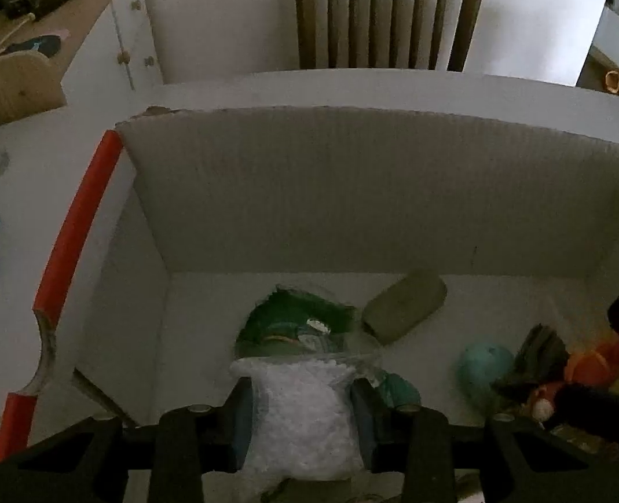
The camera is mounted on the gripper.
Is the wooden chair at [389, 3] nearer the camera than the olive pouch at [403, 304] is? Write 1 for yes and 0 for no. 0
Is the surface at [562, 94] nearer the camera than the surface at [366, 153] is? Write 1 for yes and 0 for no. 0
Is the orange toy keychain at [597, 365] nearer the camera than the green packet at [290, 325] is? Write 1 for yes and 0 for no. 1
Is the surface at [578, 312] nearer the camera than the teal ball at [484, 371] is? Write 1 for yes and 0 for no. 0
